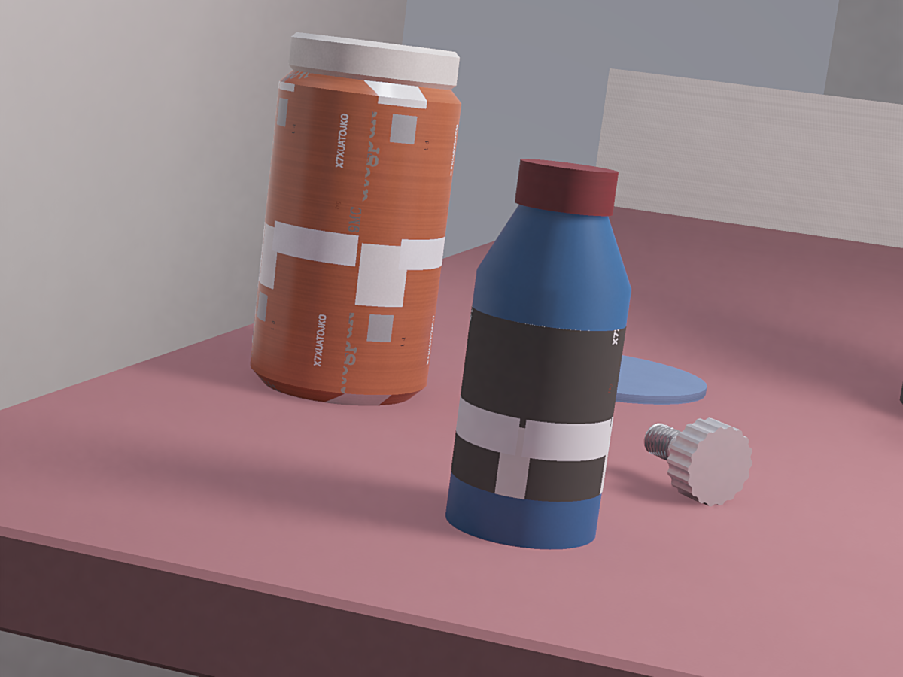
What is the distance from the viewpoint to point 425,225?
615 millimetres

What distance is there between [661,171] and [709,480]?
124.4cm

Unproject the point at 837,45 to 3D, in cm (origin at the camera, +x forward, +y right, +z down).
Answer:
(567.4, 141.4, -107.3)

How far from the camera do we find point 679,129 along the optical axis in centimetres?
173.4

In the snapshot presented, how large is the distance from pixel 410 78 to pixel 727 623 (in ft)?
0.88

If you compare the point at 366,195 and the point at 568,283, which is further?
the point at 366,195

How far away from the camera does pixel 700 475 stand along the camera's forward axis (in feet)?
1.74

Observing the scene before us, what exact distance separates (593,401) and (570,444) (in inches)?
0.57

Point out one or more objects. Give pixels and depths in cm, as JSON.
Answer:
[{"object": "bottle", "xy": [542, 365], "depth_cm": 45.4}, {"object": "jar", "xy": [355, 220], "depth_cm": 60.1}]

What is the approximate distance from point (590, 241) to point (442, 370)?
0.26m

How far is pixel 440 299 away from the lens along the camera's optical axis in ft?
3.02

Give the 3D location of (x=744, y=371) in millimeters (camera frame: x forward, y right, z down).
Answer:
(808, 153, 17)

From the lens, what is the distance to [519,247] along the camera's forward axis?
0.46 metres

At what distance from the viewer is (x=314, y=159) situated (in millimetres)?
601

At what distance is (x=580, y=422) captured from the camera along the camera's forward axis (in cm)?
46.0

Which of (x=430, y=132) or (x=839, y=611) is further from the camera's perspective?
(x=430, y=132)

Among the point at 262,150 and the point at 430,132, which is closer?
the point at 430,132

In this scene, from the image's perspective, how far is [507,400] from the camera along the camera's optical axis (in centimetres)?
45.9
